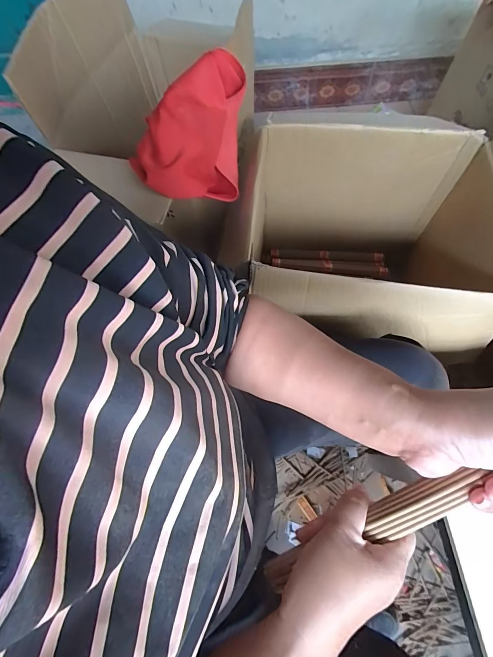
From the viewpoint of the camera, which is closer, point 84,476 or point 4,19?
point 84,476

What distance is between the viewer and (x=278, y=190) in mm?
747

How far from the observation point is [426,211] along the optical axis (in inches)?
29.20

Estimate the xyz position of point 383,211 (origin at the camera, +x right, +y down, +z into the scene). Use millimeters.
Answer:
(330, -281, 763)

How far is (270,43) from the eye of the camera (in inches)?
39.92

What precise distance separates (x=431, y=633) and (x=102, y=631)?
798 mm

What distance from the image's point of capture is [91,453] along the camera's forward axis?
161mm

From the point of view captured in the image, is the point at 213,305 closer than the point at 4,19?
Yes

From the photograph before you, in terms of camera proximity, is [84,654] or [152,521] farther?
[152,521]

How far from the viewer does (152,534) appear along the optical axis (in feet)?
0.620

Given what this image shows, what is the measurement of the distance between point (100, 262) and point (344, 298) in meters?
0.390

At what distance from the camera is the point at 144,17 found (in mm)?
881

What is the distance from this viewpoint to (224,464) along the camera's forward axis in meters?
0.214

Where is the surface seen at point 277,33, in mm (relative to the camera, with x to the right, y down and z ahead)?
(98, -902, 988)

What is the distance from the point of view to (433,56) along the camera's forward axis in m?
1.058

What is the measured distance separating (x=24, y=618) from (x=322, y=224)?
84.2cm

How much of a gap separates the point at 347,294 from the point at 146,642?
436 millimetres

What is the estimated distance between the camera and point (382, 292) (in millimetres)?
482

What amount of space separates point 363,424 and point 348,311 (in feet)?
0.982

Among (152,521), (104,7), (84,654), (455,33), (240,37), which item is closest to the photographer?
(84,654)

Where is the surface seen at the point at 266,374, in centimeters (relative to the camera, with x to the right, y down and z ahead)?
(1.8, 3.9, 27.9)

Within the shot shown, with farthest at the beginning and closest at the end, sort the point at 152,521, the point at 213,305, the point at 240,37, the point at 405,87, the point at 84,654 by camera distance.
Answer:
the point at 405,87
the point at 240,37
the point at 213,305
the point at 152,521
the point at 84,654

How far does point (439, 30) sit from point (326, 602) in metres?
1.493
